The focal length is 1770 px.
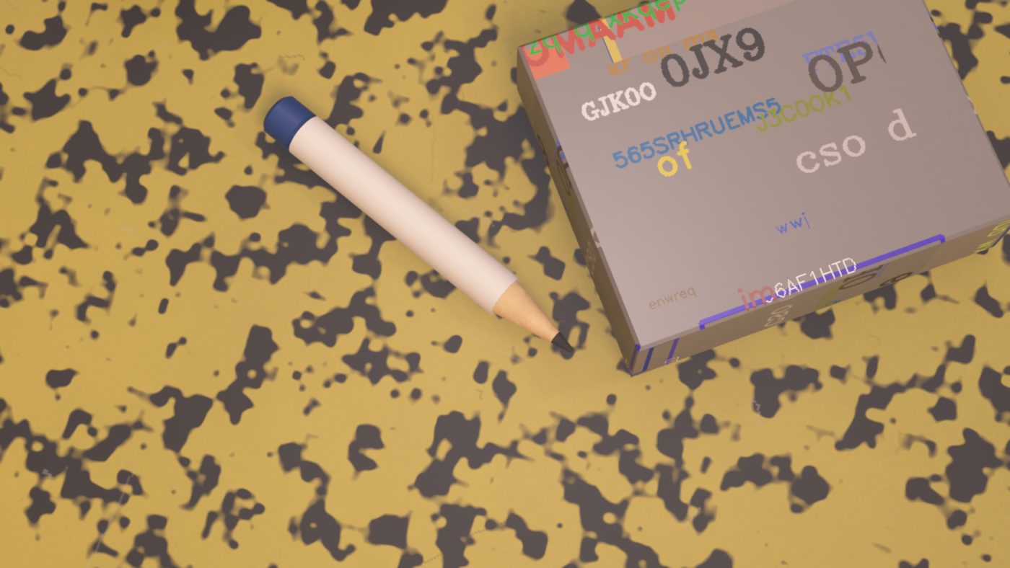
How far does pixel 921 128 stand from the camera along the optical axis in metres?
0.383

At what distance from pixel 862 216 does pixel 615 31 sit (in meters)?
0.068

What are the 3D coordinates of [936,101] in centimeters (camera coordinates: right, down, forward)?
(9.4, -4.0, 38.5)

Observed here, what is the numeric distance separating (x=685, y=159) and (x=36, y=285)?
149 mm

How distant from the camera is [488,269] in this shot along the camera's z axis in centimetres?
39.1

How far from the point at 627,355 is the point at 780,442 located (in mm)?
39

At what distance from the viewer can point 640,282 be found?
1.226 ft

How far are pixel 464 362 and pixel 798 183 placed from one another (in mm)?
84

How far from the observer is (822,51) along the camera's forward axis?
1.272 ft

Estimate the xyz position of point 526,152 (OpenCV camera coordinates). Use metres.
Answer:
(0.005, -0.031, 0.409)

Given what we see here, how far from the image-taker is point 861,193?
379 mm

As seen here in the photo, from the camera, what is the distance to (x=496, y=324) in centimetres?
39.8

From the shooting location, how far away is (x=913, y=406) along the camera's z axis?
0.393 meters

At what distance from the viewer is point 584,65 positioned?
0.387 metres

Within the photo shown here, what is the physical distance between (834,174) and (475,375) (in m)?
0.090

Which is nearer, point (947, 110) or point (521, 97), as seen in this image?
point (947, 110)

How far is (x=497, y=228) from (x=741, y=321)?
6.2cm

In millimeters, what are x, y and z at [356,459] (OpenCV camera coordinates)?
(-33, 39, 390)

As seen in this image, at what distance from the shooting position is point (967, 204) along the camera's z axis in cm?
37.8
